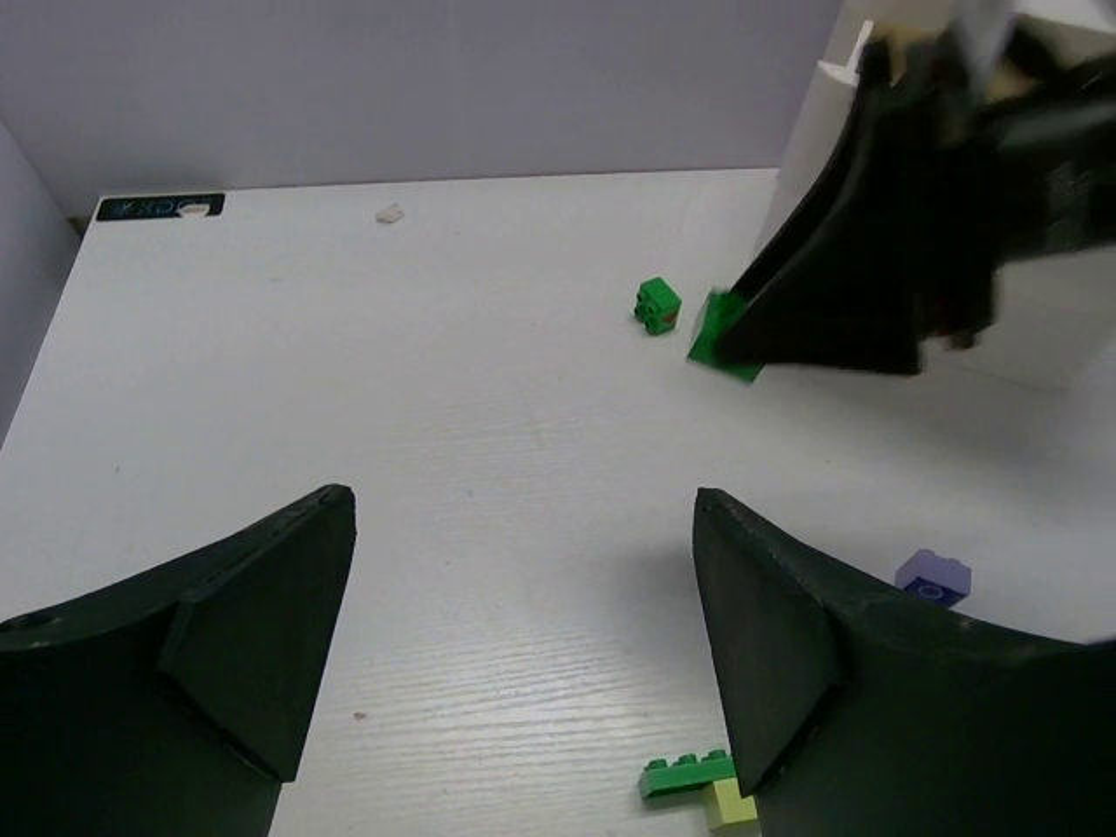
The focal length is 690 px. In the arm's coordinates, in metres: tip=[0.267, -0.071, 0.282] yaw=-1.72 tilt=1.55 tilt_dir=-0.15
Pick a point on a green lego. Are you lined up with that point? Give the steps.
Green lego: at (656, 300)
Spot straight below the gripper: (502, 771)
Offset right in the picture ≈ 0.105 m
Offset up in the picture ≈ 0.331 m
Picture right, in the arm's axes = (cos(yaw), sin(yaw)) = (cos(-1.72), sin(-1.72)) = (-0.149, -0.989)
Picture up, in the arm's axes = (-sin(yaw), cos(yaw)) = (0.989, -0.149)
Move = offset right × picture right + offset up × picture up = 0.105 × (-0.149, -0.989) + 0.331 × (0.989, -0.149) = (0.312, -0.153) m
Goal = tip + move = (0.267, -0.071) + (0.312, -0.153) = (0.579, -0.224) m
Distance to move = √(0.312² + (-0.153)²) = 0.347 m
Lined up (within 0.02 m)? 0.347 ≥ 0.02, so no
